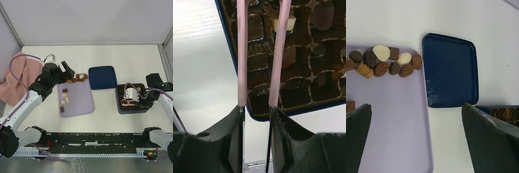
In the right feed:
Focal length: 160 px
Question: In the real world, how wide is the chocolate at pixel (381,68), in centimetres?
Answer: Just about 2.2 cm.

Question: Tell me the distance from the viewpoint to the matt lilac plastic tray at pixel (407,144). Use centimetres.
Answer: Its depth is about 34.0 cm.

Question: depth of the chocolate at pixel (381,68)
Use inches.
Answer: 12.0 in.

